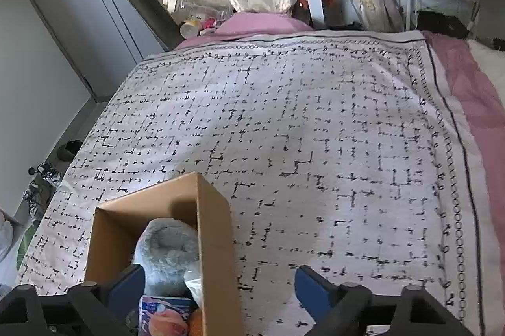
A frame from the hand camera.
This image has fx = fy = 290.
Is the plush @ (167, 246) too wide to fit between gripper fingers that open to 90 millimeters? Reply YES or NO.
NO
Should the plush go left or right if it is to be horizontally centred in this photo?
right
